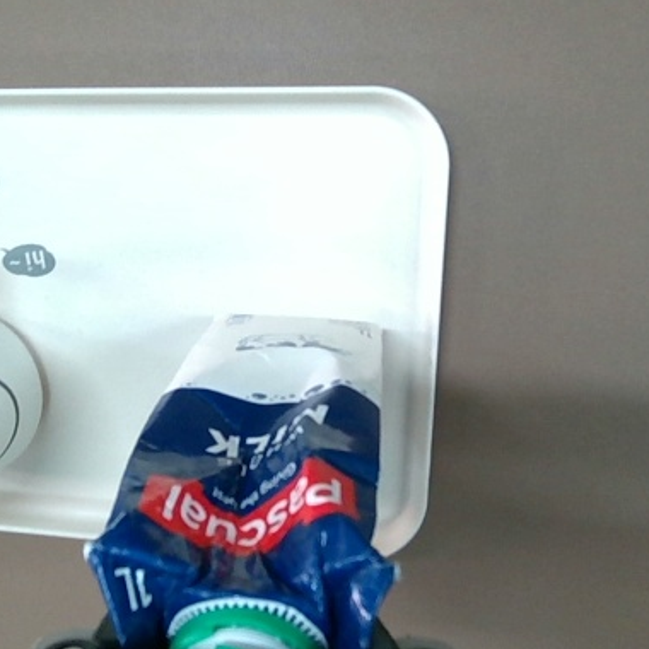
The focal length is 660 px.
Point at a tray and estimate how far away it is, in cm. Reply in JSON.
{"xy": [103, 217], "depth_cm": 31.9}
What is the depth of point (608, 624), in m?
0.323
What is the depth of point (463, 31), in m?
0.286
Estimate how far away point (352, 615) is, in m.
0.109
